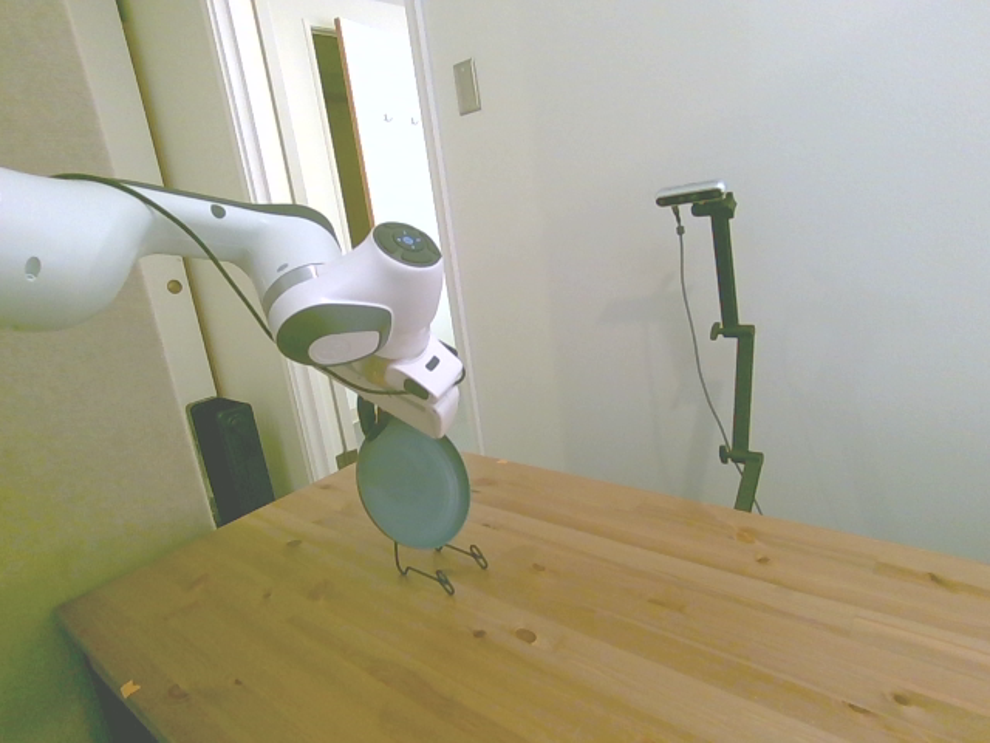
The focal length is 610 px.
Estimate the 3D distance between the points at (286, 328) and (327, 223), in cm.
15.0
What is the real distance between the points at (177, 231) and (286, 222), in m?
0.10
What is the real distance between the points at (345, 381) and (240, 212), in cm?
24.9
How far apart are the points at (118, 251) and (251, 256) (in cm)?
17.1
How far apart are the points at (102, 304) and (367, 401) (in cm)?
36.9
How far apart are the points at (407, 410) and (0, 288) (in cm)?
42.5
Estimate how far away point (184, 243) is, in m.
0.56
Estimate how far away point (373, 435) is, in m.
0.83
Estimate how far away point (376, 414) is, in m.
0.79
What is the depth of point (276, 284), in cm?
57.4
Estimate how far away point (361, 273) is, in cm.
57.1
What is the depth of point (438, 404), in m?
0.70
